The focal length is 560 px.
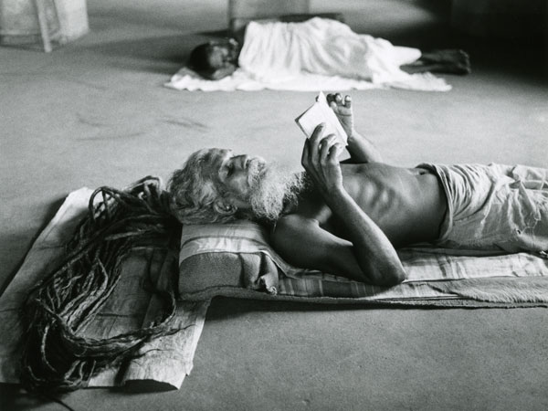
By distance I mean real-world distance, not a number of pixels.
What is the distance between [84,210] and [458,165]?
1846mm

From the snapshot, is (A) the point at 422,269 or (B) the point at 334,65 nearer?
(A) the point at 422,269

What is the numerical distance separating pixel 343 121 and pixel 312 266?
31.8 inches

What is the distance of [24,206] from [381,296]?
6.36 feet

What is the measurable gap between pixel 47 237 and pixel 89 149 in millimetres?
1187

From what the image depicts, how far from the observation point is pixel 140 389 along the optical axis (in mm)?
1885

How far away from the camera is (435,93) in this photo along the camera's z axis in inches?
184

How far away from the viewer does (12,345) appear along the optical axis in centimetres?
203

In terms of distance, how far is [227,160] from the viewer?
226 centimetres

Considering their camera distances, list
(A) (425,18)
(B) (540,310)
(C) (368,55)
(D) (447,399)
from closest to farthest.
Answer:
(D) (447,399) → (B) (540,310) → (C) (368,55) → (A) (425,18)

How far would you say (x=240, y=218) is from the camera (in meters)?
2.39

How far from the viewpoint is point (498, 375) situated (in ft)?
6.36

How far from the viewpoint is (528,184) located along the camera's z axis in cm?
256

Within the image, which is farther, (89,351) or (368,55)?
(368,55)

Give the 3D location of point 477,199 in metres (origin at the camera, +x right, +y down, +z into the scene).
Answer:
(0.85, -0.02, 2.36)

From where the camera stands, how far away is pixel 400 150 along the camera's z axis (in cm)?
371

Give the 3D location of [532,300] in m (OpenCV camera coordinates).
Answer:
(1.03, 0.38, 2.25)

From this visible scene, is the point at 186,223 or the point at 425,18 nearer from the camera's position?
the point at 186,223

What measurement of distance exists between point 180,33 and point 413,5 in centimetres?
344

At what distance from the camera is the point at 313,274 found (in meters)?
2.33

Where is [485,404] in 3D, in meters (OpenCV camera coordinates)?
(0.69, 0.64, 1.83)

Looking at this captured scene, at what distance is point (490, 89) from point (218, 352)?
367cm

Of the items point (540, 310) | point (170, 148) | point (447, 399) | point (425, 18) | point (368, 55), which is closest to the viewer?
point (447, 399)
